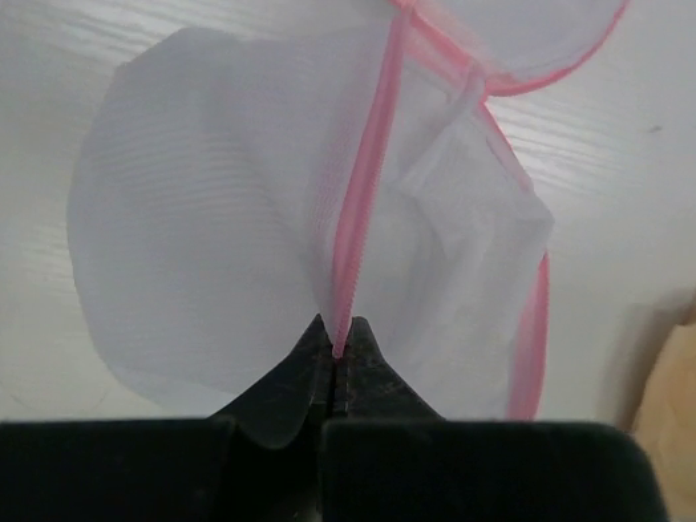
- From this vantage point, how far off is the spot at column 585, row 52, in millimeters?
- 242 mm from the camera.
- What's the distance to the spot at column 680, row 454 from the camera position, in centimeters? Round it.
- Maybe 29 cm.
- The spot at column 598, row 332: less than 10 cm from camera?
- no
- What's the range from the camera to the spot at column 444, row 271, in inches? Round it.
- Maybe 10 in.
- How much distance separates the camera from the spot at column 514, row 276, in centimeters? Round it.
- Close to 27 cm.
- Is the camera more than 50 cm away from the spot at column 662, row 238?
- no
